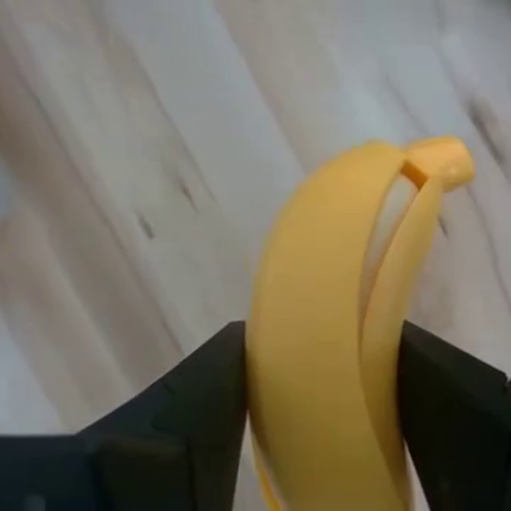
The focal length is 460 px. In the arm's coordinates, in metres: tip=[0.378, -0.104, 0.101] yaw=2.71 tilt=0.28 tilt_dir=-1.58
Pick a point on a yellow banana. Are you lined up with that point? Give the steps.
Yellow banana: pixel (332, 312)
Spot straight below the gripper: (318, 336)
Gap right in the picture ≈ 0.002 m
Gap up in the picture ≈ 0.012 m
Picture right, in the arm's axes = (cos(yaw), sin(yaw)) = (cos(2.71), sin(2.71)) = (-0.908, 0.418)
Picture up, in the arm's axes = (-sin(yaw), cos(yaw)) = (-0.418, -0.908)
Move = gap right × picture right + gap up × picture up = 0.002 × (-0.908, 0.418) + 0.012 × (-0.418, -0.908) = (-0.007, -0.010) m
Goal = tip + move = (0.378, -0.104) + (-0.007, -0.010) = (0.371, -0.114) m
Length of the move = √((-0.007)² + (-0.010)²) = 0.012 m
Lined up (within 0.02 m)? 0.012 < 0.02, so yes
